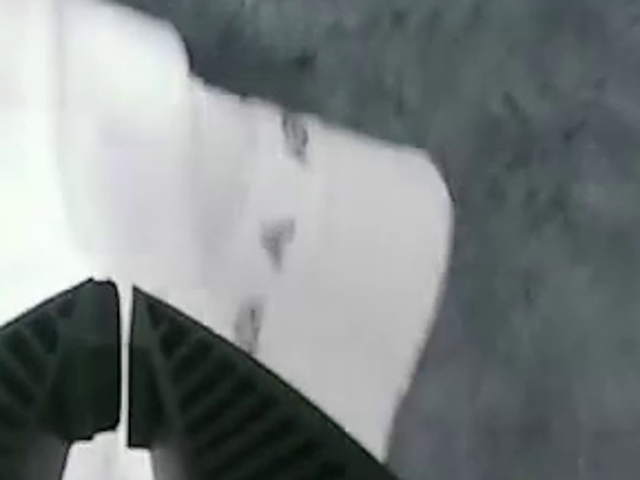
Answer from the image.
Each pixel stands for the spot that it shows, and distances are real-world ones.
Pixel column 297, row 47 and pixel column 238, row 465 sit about 8.3 centimetres from each other.
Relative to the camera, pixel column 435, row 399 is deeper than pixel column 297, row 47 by 2.5 centimetres.
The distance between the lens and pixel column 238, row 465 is 10.0 centimetres.
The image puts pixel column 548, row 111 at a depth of 18.1 centimetres.
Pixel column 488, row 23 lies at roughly 17.3 centimetres from the camera.
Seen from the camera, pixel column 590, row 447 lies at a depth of 20.2 centimetres.
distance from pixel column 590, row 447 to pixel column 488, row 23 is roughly 8.2 centimetres
